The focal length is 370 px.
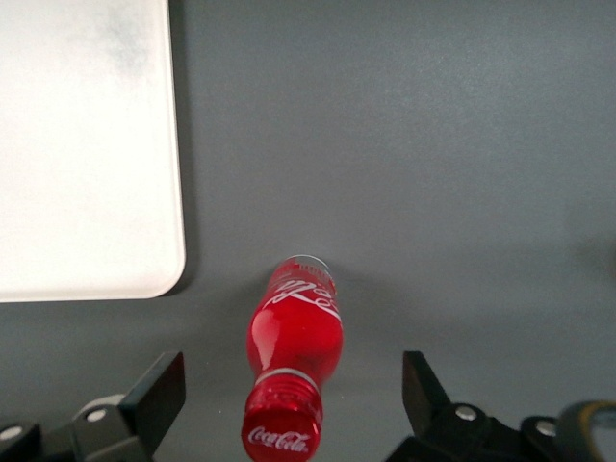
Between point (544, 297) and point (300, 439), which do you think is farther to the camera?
point (544, 297)

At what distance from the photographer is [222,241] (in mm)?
299

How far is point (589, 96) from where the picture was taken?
0.945 ft

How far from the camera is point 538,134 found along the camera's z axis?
0.291 metres

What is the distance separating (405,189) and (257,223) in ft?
0.398

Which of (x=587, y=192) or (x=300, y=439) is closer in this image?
(x=300, y=439)

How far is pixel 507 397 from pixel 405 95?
270 millimetres

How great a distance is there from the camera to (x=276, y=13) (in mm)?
278

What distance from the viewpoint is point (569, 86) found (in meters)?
0.287

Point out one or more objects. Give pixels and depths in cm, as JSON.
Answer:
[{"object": "coke bottle", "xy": [292, 371], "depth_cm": 14.0}, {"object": "tray", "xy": [87, 154], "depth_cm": 28.8}]

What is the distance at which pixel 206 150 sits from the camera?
11.41 inches

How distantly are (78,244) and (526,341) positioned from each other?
38.0 centimetres

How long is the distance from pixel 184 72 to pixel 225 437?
304 millimetres

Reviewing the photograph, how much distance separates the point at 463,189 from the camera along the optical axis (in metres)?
0.296

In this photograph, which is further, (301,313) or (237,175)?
(237,175)

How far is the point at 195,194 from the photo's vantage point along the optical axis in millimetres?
294

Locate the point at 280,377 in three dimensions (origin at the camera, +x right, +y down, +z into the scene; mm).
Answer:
(-12, 54, 136)

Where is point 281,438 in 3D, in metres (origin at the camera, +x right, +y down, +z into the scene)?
(-0.010, 0.069, 0.122)
